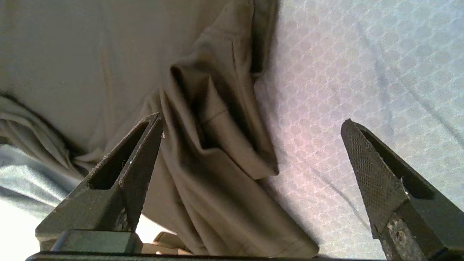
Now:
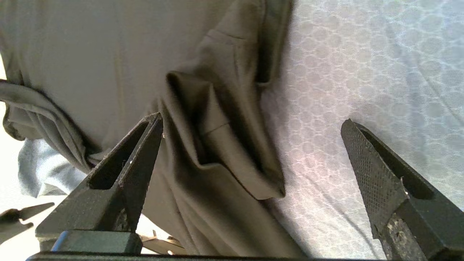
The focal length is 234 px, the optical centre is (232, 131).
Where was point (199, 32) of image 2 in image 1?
[192, 31]
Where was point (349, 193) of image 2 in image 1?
[334, 166]
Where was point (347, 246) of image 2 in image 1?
[333, 212]
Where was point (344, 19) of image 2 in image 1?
[322, 18]
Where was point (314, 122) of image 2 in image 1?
[300, 107]
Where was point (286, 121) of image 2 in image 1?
[275, 107]
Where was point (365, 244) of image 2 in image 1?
[348, 207]
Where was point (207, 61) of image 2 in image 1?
[205, 55]
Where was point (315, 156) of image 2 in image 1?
[302, 136]
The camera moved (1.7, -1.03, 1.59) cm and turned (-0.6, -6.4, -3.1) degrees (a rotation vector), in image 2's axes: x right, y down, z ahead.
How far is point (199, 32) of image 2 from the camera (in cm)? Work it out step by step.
Same point in image 1: (192, 31)
Lens distortion: small
With the camera's turn undone = (192, 31) rotated by (0.6, 6.4, 3.1) degrees = (224, 28)
Disparity in x = 224 - 199 = 25 px
Pixels from centre = 224 - 232 = -8 px
Depth = (focal length * move right - pixels from centre * move ahead) / disparity = (234 * 1.7 - (-8) * 1.59) / 25 = (397.8 - (-12.72)) / 25 = 410.52 / 25 = 16.4 cm
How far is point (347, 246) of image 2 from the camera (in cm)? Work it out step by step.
Same point in image 1: (333, 212)
Lens distortion: small
With the camera's turn undone = (333, 212) rotated by (0.6, 6.4, 3.1) degrees = (360, 220)
Disparity in y = 220 - 246 = -26 px
Pixels from centre = 220 - 131 = 89 px
Depth = (focal length * move down - pixels from centre * move ahead) / disparity = (234 * (-1.03) - 89 * 1.59) / (-26) = (-241.02 - 141.51) / (-26) = -382.53 / (-26) = 14.7 cm
